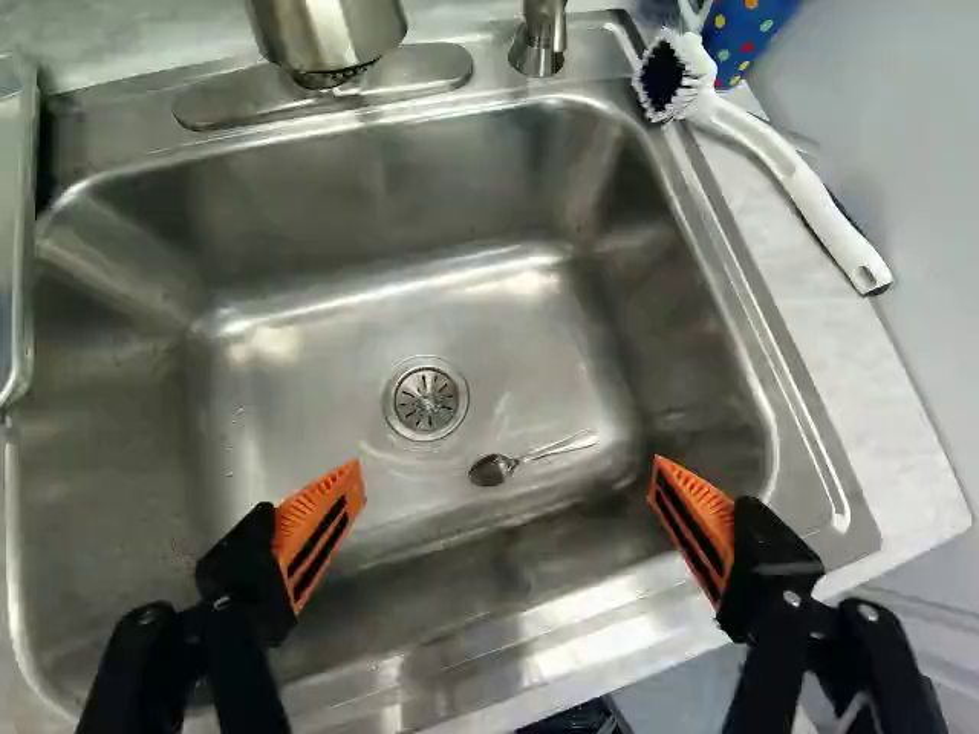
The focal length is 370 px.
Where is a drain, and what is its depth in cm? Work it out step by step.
Location: (426, 398)
Endpoints: (405, 437), (447, 364)
Size in the image = √((447 − 405)² + (437 − 364)²) = 84 px
Actual size ≈ 10.7 cm
Distance from the camera = focal length × actual size / size in the image = 370 × 10.7 / 84 = 47.1 cm
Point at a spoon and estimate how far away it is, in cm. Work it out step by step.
Location: (494, 467)
Endpoints: (471, 475), (592, 445)
Size in the image = √((592 − 471)² + (475 − 445)²) = 125 px
Actual size ≈ 15.8 cm
Distance from the camera = focal length × actual size / size in the image = 370 × 15.8 / 125 = 46.8 cm
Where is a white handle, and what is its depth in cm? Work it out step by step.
Location: (715, 113)
Endpoints: (701, 93), (889, 283)
Size in the image = √((889 − 701)² + (283 − 93)²) = 267 px
Actual size ≈ 22.8 cm
Distance from the camera = focal length × actual size / size in the image = 370 × 22.8 / 267 = 31.6 cm
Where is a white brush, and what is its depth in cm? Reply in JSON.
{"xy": [675, 77], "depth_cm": 30.3}
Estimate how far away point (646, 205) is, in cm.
36.2
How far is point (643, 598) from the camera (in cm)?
25.1
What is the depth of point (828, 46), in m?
0.314
